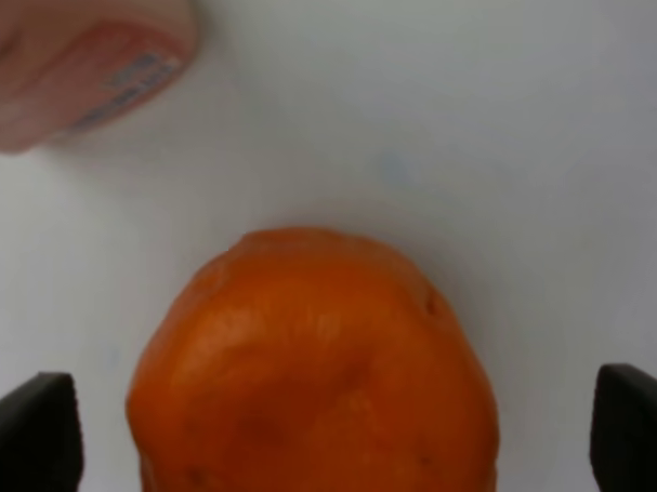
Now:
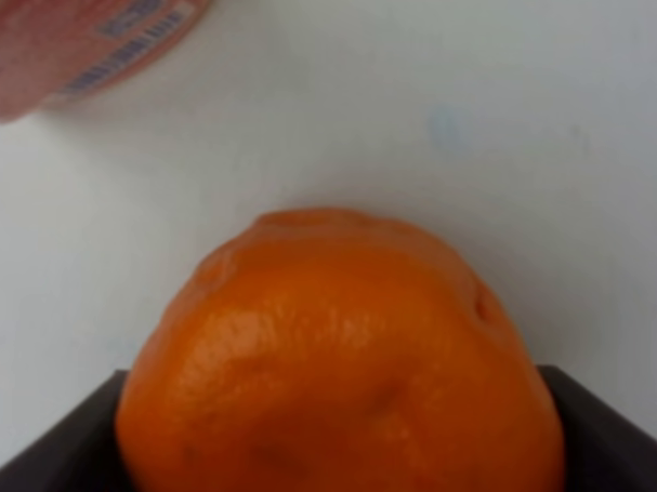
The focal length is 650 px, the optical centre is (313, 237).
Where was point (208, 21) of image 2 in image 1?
[192, 70]
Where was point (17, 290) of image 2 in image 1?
[15, 299]
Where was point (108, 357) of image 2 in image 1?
[95, 360]
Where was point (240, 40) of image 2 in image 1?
[219, 87]
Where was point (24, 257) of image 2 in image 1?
[22, 270]
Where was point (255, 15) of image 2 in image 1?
[233, 67]
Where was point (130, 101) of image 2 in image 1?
[122, 136]
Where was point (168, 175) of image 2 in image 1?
[153, 200]
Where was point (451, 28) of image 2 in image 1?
[396, 83]
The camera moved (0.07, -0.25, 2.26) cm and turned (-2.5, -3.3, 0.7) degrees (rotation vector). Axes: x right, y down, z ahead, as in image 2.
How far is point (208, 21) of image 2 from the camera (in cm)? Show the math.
In image 1: (192, 70)
Lens distortion: small
With the camera's turn undone = (192, 70) rotated by (2.5, 3.3, -0.7) degrees = (227, 42)
Parallax in y = 42 - 21 = 21 px
Pixels from centre = 42 - 237 = -195 px
Depth = (focal length × move down - pixels from centre × move ahead) / parallax = (650 × (-0.25) - (-195) × 2.26) / 21 = (-162.5 - (-440.7)) / 21 = 278.2 / 21 = 13.2 cm
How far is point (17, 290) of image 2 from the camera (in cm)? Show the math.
In image 1: (15, 299)
Lens distortion: small
With the camera's turn undone = (15, 299) rotated by (2.5, 3.3, -0.7) degrees = (61, 273)
Parallax in x = 61 - 17 = 44 px
Pixels from centre = 61 - 313 = -252 px
Depth = (focal length × move right - pixels from centre × move ahead) / parallax = (650 × 0.07 - (-252) × 2.26) / 44 = (45.5 - (-569.52)) / 44 = 615.02 / 44 = 14.0 cm
